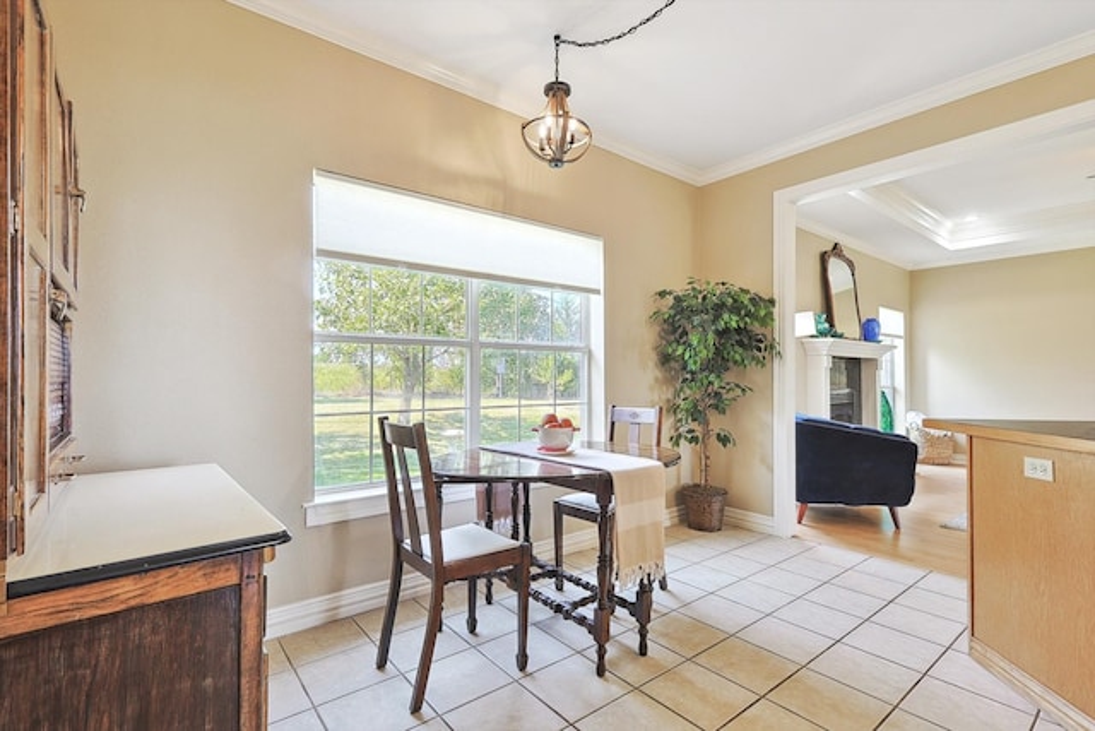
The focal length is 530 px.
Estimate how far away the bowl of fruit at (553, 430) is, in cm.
253.9
